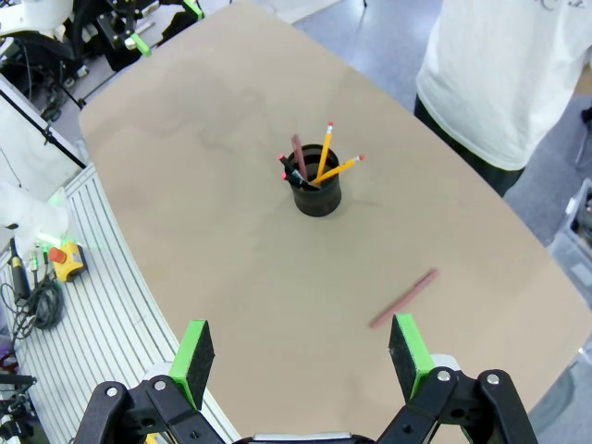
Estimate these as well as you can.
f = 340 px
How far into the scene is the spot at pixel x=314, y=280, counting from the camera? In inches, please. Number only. 21.0
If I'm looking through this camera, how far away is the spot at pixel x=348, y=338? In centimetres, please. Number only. 49.6
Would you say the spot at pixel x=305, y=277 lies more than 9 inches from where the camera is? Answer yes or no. yes
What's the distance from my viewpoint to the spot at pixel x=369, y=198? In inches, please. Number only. 22.3
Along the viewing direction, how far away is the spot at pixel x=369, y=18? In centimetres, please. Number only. 205.0
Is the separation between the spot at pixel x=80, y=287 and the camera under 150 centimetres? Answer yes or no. yes
